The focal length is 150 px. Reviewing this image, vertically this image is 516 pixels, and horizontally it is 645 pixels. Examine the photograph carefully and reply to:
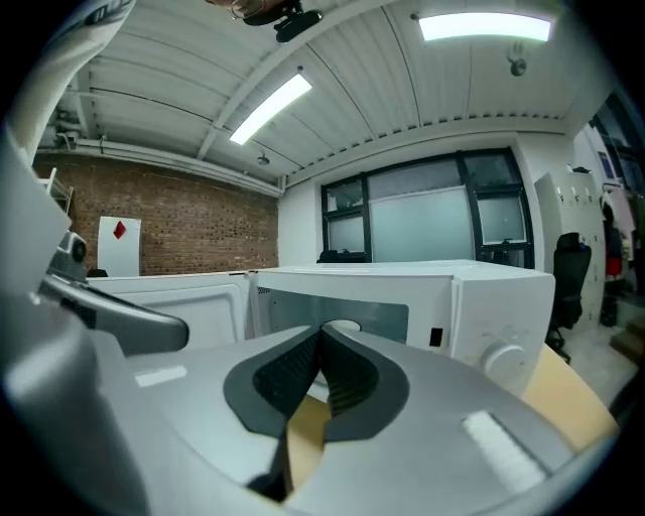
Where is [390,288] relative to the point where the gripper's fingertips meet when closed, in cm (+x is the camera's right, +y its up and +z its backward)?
(7.8, 1.8, -4.7)

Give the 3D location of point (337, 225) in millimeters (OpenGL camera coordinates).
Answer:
(259, 596, -2922)

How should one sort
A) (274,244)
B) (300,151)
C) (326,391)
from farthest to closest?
(274,244) → (300,151) → (326,391)

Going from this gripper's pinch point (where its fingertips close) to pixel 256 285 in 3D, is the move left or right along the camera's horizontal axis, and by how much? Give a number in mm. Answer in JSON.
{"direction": "left", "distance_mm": 128}

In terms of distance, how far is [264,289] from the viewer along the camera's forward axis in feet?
1.009

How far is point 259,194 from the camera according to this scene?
10.080ft

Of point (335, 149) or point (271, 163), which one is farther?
point (271, 163)

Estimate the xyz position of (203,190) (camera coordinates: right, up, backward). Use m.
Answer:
(-2.103, 1.133, -2.139)

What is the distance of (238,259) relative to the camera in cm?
271.7

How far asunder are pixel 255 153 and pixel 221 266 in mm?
2072

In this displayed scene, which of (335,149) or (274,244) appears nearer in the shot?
(335,149)

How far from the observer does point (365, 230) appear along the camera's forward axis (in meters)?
2.550

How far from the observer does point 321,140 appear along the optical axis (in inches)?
82.03

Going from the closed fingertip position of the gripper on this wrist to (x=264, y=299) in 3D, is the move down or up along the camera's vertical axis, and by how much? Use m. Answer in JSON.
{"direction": "down", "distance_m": 0.041}

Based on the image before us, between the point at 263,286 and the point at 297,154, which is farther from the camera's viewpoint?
the point at 297,154

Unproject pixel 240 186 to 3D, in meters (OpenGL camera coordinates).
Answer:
(-1.681, 1.392, -2.709)

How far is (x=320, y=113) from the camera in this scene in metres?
1.533

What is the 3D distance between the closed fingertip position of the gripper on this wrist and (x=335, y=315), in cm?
40.7

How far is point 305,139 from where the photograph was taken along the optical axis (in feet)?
6.664

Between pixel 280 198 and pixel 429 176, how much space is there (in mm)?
3076

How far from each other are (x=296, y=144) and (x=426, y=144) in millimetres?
1986

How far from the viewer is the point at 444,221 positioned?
72.74 inches

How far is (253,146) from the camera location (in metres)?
2.008

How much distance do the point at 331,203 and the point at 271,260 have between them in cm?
180.1

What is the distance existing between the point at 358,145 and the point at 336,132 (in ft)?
1.624

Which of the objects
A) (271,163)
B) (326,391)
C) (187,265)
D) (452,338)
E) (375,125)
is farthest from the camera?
(271,163)

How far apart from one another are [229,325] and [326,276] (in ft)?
0.726
